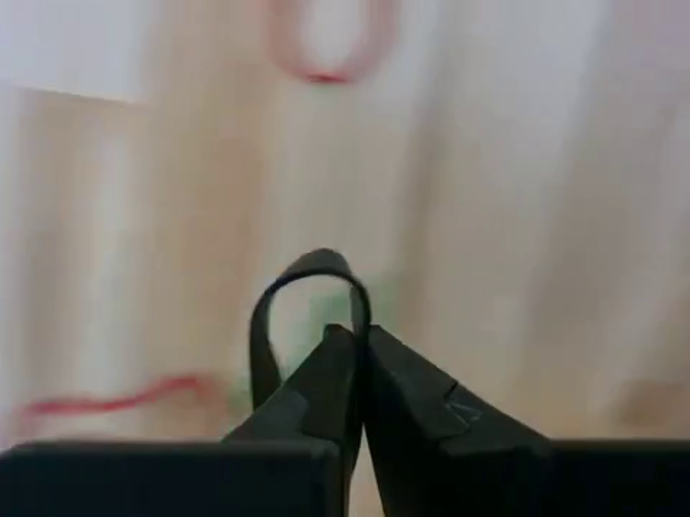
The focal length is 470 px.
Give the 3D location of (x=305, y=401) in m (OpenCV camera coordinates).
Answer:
(-0.006, 0.021, 0.068)

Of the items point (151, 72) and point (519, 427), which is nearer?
point (519, 427)

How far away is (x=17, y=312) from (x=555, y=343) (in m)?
0.187

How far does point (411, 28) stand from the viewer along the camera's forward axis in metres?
0.138

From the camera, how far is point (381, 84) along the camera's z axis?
0.141 meters

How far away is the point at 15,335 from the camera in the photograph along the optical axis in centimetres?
15.5

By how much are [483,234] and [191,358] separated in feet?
0.355

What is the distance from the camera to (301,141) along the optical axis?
0.144 meters

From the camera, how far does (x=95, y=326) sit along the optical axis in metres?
0.156

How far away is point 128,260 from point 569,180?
0.477 ft

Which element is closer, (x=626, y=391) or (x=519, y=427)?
(x=519, y=427)

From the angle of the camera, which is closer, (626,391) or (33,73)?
(33,73)

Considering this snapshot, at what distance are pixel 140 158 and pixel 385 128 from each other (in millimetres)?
78

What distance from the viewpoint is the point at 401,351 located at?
9.1 centimetres

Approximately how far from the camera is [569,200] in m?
0.153

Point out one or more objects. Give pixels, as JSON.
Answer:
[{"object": "thin black rubber band", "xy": [309, 287]}]

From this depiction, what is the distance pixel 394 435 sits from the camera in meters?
0.076

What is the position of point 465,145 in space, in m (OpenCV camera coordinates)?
(0.037, -0.035, 0.147)
